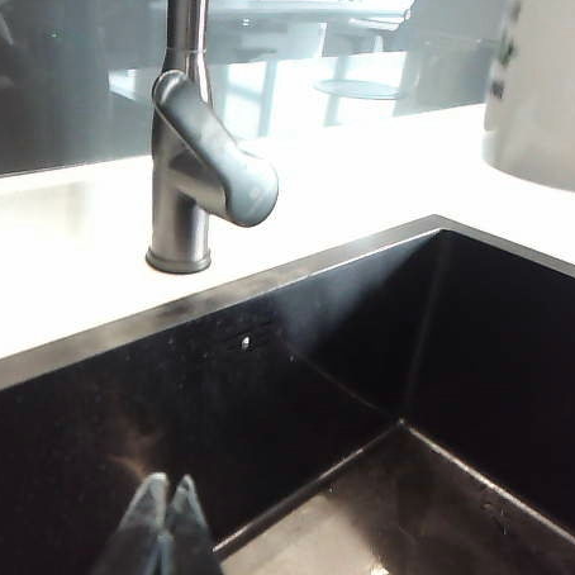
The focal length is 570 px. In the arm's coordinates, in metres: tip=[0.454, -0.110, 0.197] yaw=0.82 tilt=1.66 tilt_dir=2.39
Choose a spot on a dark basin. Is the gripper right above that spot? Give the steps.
Dark basin: at (319, 450)
Where the gripper would land: below the picture
Gap right in the picture: about 0.084 m
Gap up in the picture: about 0.314 m
Picture right, in the arm's axes = (cos(yaw), sin(yaw)) = (cos(0.82), sin(0.82)) = (0.682, 0.731)
Picture up, in the arm's axes = (-sin(yaw), cos(yaw)) = (-0.731, 0.682)
Move = gap right * picture right + gap up * picture up = 0.084 * (0.682, 0.731) + 0.314 * (-0.731, 0.682) = (-0.172, 0.276) m
Goal = tip + move = (0.454, -0.110) + (-0.172, 0.276) = (0.282, 0.166) m
Length of the move = sqrt((-0.172)^2 + 0.276^2) = 0.325 m
Lined up (within 0.02 m)? 0.325 >= 0.02, so no
